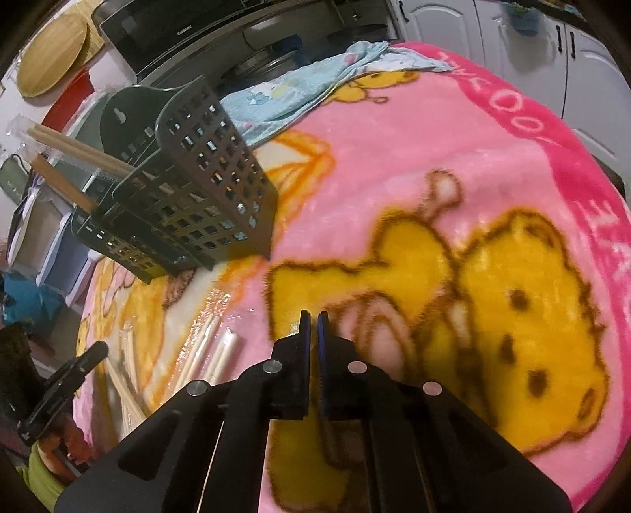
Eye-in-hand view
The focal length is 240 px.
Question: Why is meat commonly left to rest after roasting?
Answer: Resting allows the juices to redistribute, so that the meat remains moist when it is carved.

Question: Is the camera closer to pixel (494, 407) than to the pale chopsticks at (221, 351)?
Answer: Yes

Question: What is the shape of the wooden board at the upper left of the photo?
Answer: Round or oval

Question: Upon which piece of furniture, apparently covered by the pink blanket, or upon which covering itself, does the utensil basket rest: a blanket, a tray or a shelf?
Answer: Blanket

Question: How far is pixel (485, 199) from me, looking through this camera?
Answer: 123 millimeters

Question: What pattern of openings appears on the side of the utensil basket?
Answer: The side of the basket has a grid of small, roughly square holes.

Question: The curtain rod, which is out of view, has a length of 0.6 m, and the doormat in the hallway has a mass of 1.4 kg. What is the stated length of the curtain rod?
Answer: 0.6 m

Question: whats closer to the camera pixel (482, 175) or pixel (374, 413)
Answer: Pixel (374, 413)

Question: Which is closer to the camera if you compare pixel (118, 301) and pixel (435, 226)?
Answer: Pixel (435, 226)

